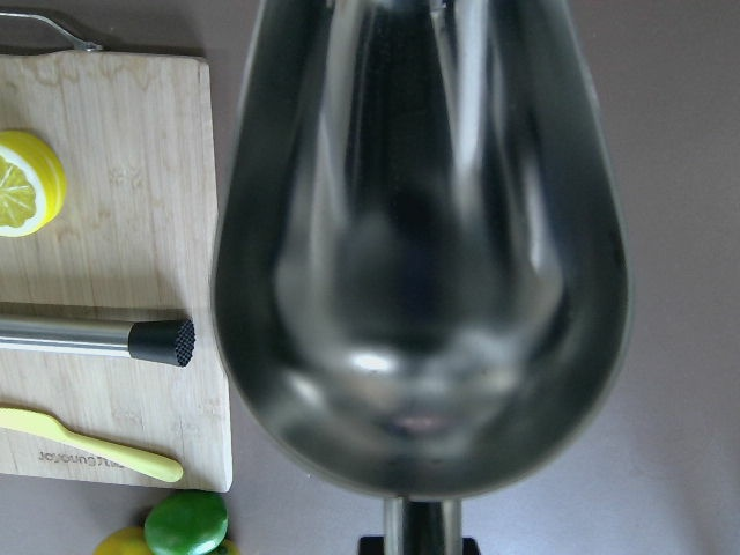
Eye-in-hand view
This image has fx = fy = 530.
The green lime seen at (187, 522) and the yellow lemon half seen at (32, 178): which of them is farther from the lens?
the green lime
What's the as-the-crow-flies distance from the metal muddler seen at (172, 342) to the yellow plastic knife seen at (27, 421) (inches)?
around 6.3 in
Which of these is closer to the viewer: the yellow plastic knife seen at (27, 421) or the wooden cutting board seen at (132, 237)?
the wooden cutting board
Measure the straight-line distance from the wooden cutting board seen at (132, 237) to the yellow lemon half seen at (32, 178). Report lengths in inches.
around 2.5 in
